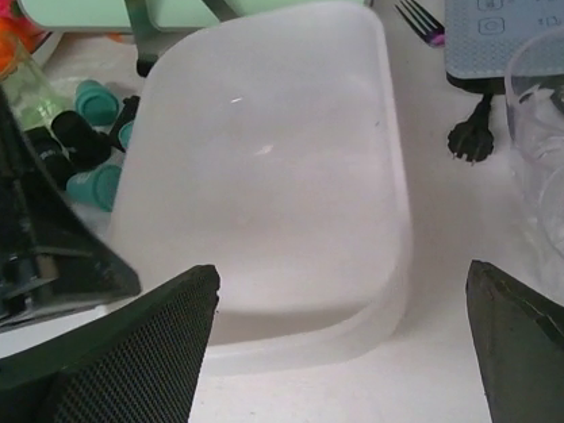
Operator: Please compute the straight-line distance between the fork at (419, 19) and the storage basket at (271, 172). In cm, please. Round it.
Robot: 19 centimeters
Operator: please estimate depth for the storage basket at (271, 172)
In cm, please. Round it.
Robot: 39 centimeters
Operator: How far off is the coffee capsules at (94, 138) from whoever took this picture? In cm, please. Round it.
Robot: 46 centimeters
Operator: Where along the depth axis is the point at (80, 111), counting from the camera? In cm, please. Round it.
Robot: 48 centimeters
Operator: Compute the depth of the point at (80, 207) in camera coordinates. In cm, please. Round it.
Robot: 44 centimeters
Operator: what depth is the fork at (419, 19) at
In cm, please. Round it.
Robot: 44 centimeters
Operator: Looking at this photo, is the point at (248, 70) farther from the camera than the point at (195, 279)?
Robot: yes
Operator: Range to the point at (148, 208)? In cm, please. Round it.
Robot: 35 centimeters
